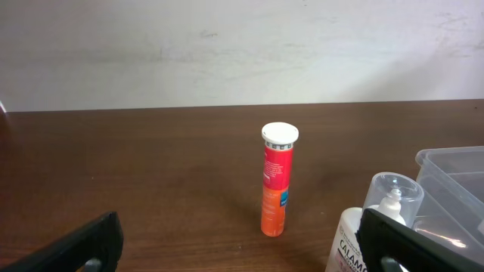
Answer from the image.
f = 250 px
I want a half-size crop that includes the part of the container at (449,218). Which half do I discard, right or left?
1) right
2) left
2) left
From the camera's view, which way, right or left, would the white lotion bottle at (390,197) need to slide to meet the gripper?
1) left
2) right
1) left
